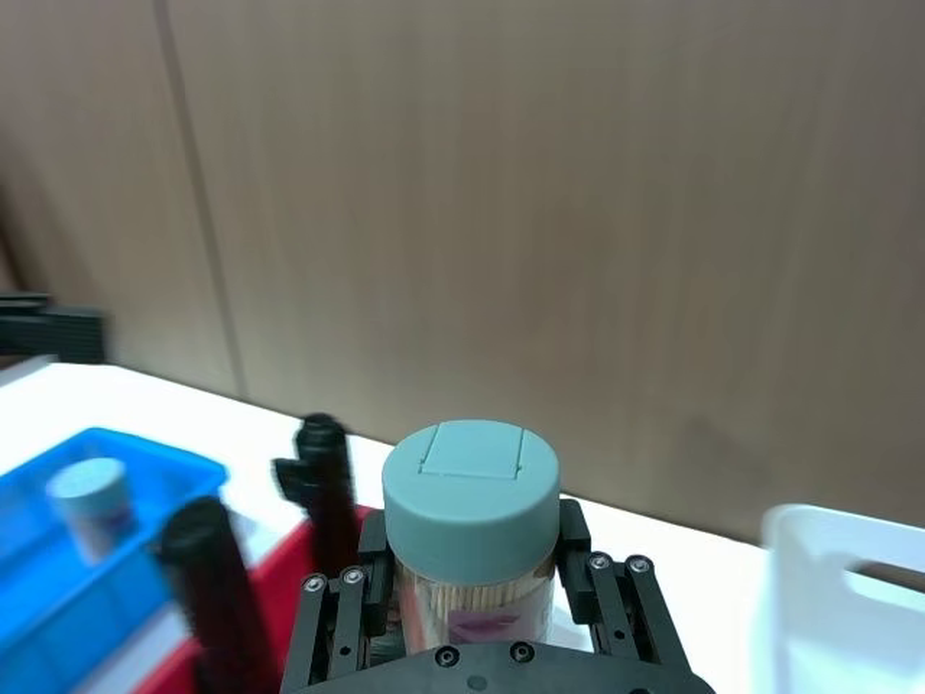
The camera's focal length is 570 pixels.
| the grey-blue lid measured width | 1.6 in |
| the blue box distance from lens | 14.3 in |
